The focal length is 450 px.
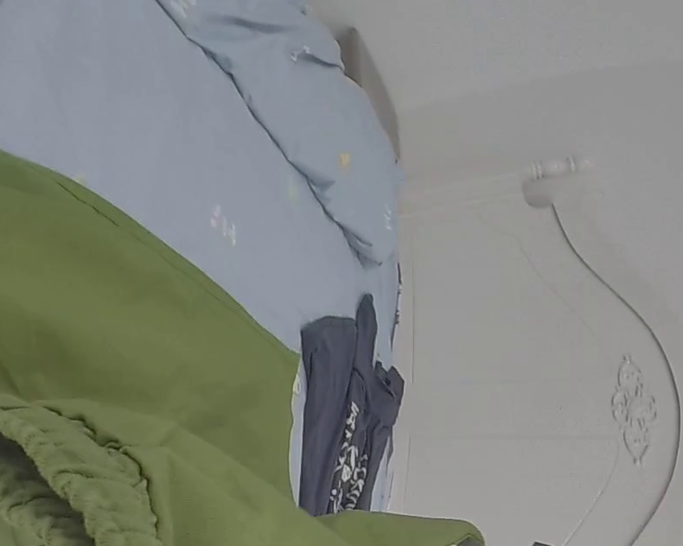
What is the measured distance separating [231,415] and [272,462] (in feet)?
0.338

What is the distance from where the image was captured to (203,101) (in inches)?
20.31

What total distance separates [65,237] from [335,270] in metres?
0.588

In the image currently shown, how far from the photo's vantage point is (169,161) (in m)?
0.429

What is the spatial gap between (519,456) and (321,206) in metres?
0.669

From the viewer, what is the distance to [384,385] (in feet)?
2.906

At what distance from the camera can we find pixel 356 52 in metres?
1.482

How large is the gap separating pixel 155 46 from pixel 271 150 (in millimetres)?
245

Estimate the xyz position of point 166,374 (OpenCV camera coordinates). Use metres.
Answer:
(-0.135, 0.077, 0.330)

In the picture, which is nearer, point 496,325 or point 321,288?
point 321,288

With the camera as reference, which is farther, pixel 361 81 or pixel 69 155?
pixel 361 81

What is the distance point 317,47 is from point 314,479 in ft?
2.222

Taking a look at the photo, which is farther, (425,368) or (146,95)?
(425,368)

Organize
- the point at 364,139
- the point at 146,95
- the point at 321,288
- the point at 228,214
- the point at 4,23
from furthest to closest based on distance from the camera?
1. the point at 364,139
2. the point at 321,288
3. the point at 228,214
4. the point at 146,95
5. the point at 4,23

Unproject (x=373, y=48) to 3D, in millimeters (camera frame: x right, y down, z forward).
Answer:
(152, -794, 1661)

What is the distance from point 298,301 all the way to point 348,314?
8.61 inches

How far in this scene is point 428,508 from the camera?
0.951 metres

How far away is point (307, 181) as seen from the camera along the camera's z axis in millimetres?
780

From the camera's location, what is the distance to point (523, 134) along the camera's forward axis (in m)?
1.579

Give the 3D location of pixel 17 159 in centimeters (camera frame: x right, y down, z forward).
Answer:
(-19.9, -8.8, 24.6)

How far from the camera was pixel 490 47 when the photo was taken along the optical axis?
1650 mm

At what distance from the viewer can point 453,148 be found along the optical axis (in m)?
1.652

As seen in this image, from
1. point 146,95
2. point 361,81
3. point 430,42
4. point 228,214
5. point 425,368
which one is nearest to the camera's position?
point 146,95
